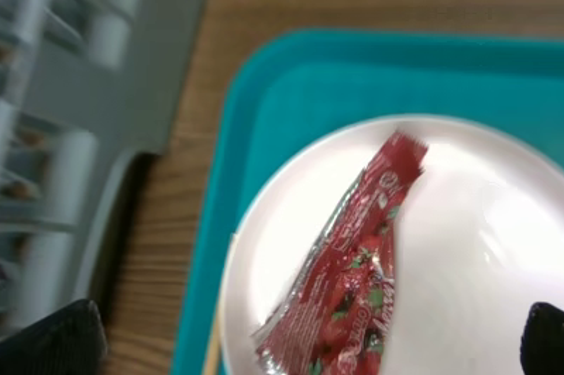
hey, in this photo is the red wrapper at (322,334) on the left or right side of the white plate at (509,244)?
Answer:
left
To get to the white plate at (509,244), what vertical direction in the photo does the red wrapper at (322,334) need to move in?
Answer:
up
